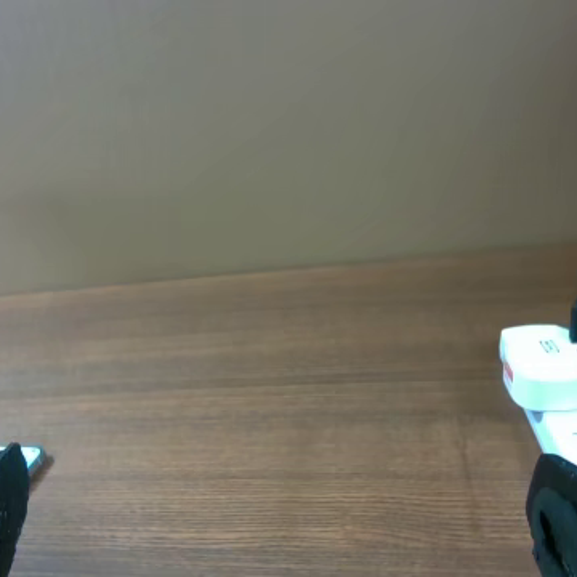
claw tip to the white adapter @ 566,375 distance ... 27 centimeters.
